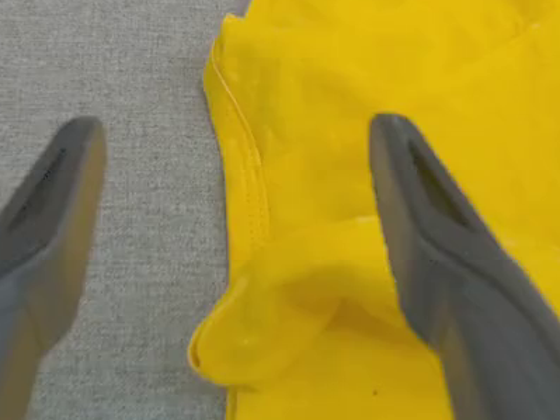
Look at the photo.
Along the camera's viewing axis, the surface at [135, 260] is 189 millimetres out.
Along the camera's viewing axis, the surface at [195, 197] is 202 millimetres out.
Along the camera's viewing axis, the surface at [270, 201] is 202 millimetres out.
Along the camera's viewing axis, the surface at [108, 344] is 178 millimetres out.
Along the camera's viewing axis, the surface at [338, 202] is 205 millimetres out.
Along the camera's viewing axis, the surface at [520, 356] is 71 millimetres out.
